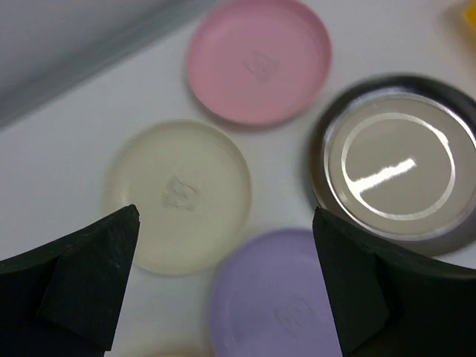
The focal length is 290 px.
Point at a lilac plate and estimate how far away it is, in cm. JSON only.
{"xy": [270, 310], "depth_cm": 34.3}
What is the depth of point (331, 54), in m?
0.389
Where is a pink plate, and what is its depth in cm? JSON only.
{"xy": [260, 57], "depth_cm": 41.6}
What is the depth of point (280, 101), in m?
0.397
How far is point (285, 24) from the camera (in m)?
0.416
